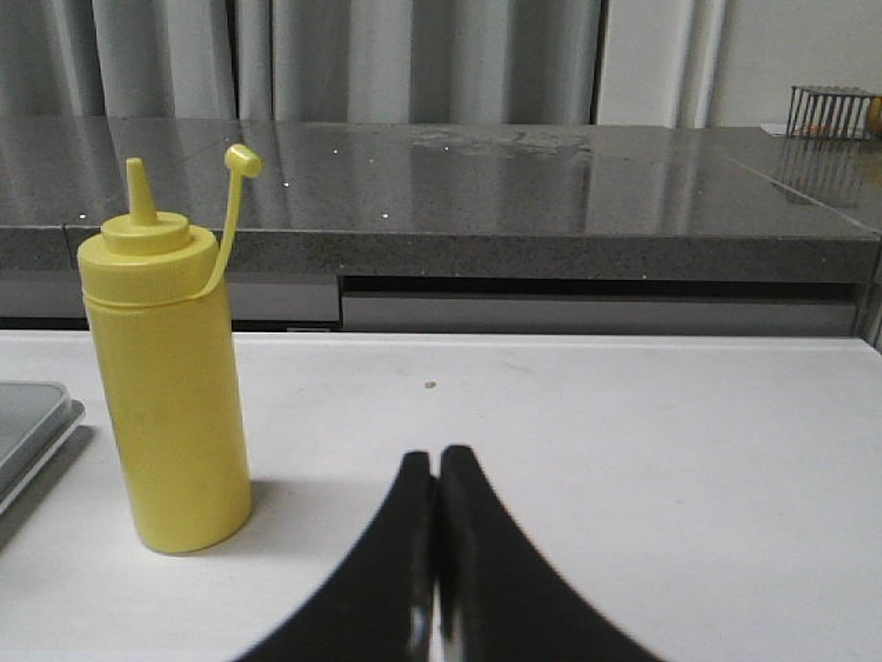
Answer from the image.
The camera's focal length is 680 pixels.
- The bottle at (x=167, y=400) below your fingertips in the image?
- No
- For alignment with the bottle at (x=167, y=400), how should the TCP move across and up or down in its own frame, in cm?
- Left: 13.2 centimetres, then down: 8.0 centimetres
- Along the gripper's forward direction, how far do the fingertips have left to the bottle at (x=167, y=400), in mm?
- Approx. 189 millimetres
